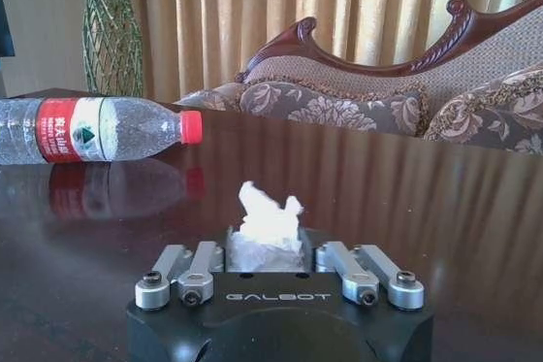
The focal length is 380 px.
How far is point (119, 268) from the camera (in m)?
0.22
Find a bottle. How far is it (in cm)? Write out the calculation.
Location: (67, 129)
Edges: (84, 98), (85, 160)
Span in pixels = sqrt((85 - 84)^2 + (160 - 98)^2) = 62 px
Physical span ≈ 5.7 cm
Distance from the camera = focal length * physical span / span in pixels = 380 * 5.7 / 62 = 34.9 cm
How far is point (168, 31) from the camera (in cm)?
253.7
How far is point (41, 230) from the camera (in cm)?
26.1
